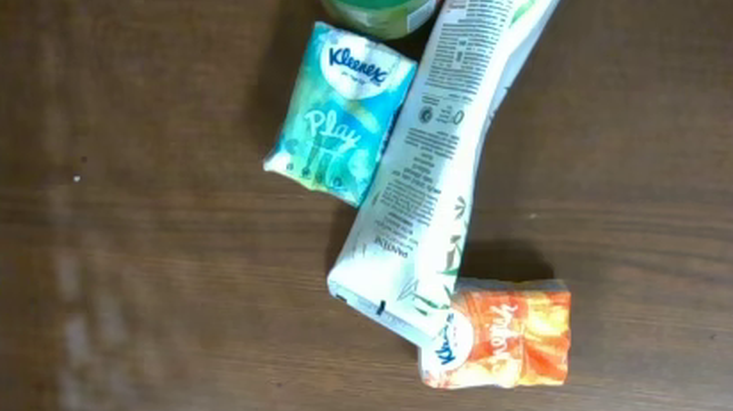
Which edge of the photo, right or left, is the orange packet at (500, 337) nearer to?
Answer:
Right.
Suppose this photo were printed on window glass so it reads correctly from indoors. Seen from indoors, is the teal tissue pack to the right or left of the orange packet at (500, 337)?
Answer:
Left.
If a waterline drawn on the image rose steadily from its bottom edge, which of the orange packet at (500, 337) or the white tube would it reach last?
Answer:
The white tube.
